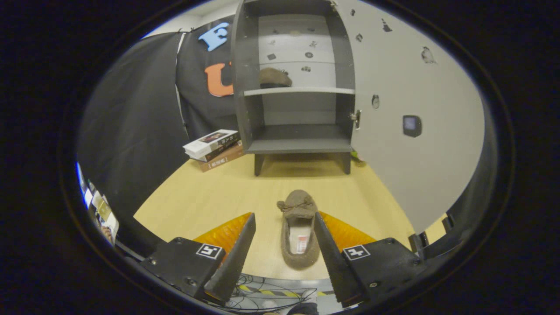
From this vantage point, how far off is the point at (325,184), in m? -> 0.471 meters
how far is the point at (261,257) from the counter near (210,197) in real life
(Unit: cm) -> 29.7 centimeters
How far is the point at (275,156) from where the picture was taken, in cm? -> 66.2 centimeters
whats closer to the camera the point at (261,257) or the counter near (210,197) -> the point at (261,257)
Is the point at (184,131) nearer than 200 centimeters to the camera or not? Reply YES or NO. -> YES
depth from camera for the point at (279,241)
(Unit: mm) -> 277 millimeters
